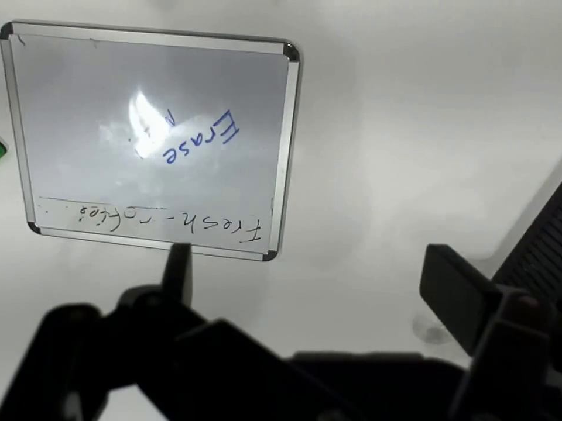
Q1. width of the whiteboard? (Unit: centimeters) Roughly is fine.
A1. 36

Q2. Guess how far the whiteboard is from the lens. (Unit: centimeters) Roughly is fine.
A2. 54

